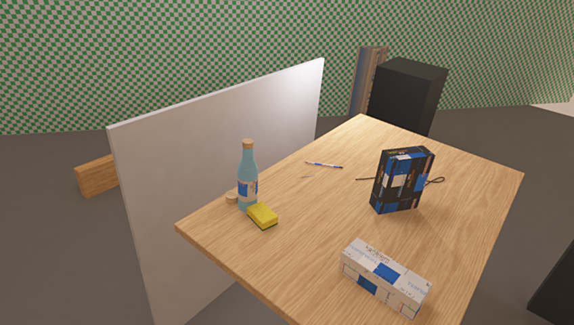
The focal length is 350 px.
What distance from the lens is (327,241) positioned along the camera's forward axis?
0.963 metres

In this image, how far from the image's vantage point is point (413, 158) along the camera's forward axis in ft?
3.214

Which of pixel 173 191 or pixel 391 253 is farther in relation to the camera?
pixel 173 191

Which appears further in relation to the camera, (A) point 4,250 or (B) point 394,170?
(A) point 4,250

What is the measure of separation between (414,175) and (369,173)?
0.250 metres

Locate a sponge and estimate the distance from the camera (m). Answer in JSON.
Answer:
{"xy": [262, 216], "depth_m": 0.986}

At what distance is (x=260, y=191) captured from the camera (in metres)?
1.132

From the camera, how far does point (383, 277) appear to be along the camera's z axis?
78.7cm

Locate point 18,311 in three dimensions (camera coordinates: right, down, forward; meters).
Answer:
(-1.311, 0.729, 1.687)

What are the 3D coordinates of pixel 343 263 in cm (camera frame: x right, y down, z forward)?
(14.0, 24.9, 85.5)

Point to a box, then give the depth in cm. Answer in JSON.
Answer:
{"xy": [384, 278], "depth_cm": 78.5}

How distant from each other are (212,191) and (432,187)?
861mm

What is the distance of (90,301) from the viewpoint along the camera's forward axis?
5.762 ft

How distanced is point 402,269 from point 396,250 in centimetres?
14.4

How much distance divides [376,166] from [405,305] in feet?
2.045

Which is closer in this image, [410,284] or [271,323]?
[410,284]

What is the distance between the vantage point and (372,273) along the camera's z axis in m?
0.799

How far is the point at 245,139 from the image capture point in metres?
0.945

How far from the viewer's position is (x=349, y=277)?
85.9 centimetres

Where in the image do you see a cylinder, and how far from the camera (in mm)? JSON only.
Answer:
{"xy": [231, 197], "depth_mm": 1055}
